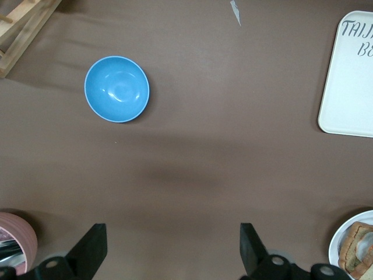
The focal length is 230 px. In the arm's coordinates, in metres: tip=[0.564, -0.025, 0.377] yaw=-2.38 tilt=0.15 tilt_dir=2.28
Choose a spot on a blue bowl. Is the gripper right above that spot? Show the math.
Blue bowl: pixel (117, 88)
Where the gripper would land: (184, 130)
Offset right in the picture ≈ -0.149 m
Offset up in the picture ≈ 0.099 m
Picture right, in the arm's axes = (cos(yaw), sin(yaw)) = (cos(-2.38), sin(-2.38)) = (-0.724, -0.690)
Picture up, in the arm's axes = (-sin(yaw), cos(yaw)) = (0.690, -0.724)
Move = offset right * picture right + offset up * picture up = -0.149 * (-0.724, -0.690) + 0.099 * (0.690, -0.724) = (0.176, 0.031) m
Goal = tip + move = (0.564, -0.025) + (0.176, 0.031) = (0.740, 0.006) m
Distance to move = sqrt(0.176^2 + 0.031^2) = 0.179 m
Lined up (within 0.02 m)? 0.179 >= 0.02, so no
